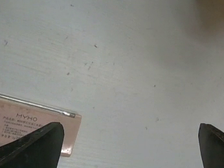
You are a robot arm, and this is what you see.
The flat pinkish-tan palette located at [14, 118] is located fourteen centimetres from the end effector's fingertips.
